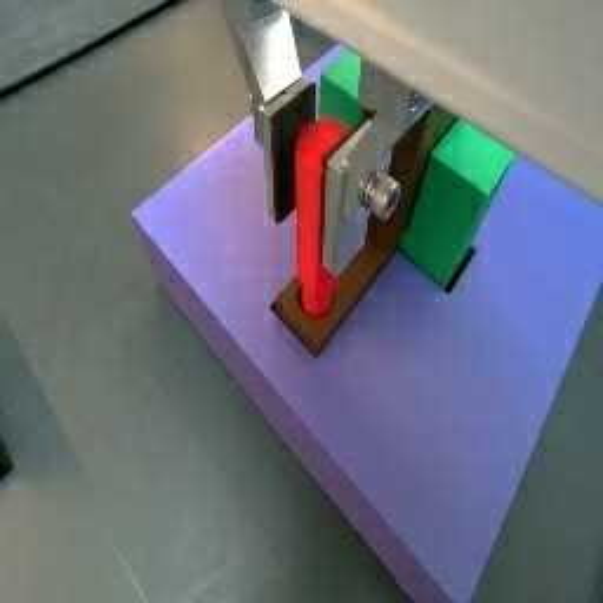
Input: Is pixel <462, 382> nearer the camera than pixel <528, 128>, or is it the reverse? Answer in a sentence.
Output: Of the two, pixel <462, 382> and pixel <528, 128>, the one nearest the camera is pixel <528, 128>.
Input: Find the distance between pixel <396, 436> and the camera. Report lengths in centimetres. A rough figure will do. Answer in a sentence.
Output: Pixel <396, 436> is at a depth of 17 centimetres.
Input: Estimate how far from the lens pixel <83, 538> is. Report lengths in centimetres. A rough figure will do. Answer in a sentence.
Output: Pixel <83, 538> sits 20 centimetres from the camera.
Input: Estimate depth: pixel <274, 441>. Report lengths in centimetres. A rough figure will do. Answer in a sentence.
Output: By my estimate, pixel <274, 441> is 22 centimetres from the camera.
Input: Is pixel <109, 168> more than 70 centimetres from where the picture was taken? (Y/N)
Output: N
